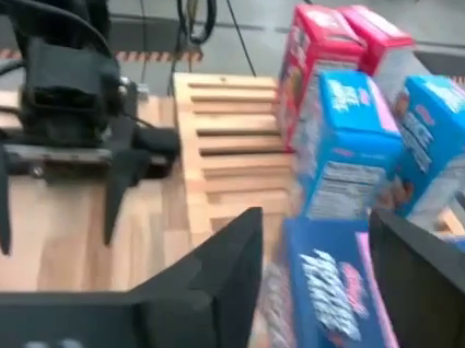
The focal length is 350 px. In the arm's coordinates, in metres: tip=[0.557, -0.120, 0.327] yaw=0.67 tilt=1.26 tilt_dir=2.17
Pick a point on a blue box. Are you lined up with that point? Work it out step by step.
Blue box: pixel (325, 291)
Where the gripper would land, going straight down: (293, 279)
Gap right in the picture ≈ 0.011 m
Gap up in the picture ≈ -0.004 m
Picture right, in the arm's axes = (cos(yaw), sin(yaw)) = (cos(0.67), sin(0.67)) = (0.784, 0.621)
Picture up, in the arm's axes = (-sin(yaw), cos(yaw)) = (-0.621, 0.784)
Move = gap right × picture right + gap up × picture up = 0.011 × (0.784, 0.621) + (-0.004) × (-0.621, 0.784) = (0.011, 0.004) m
Goal = tip + move = (0.557, -0.120) + (0.011, 0.004) = (0.568, -0.116) m
Length of the move = √(0.011² + 0.004²) = 0.012 m
Lined up (within 0.02 m)? 0.012 < 0.02, so yes
